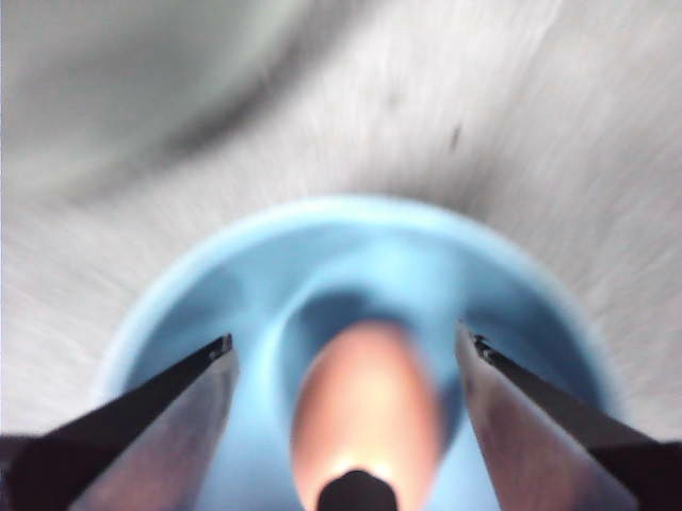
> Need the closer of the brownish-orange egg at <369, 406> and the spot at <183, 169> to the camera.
brownish-orange egg at <369, 406>
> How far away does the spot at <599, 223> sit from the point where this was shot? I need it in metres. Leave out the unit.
0.160
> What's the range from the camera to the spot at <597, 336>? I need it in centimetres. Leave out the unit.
15.8
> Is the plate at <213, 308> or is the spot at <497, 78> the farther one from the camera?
spot at <497, 78>
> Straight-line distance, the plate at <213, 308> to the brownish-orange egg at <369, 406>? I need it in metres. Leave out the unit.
0.048
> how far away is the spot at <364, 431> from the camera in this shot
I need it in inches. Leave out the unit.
4.8
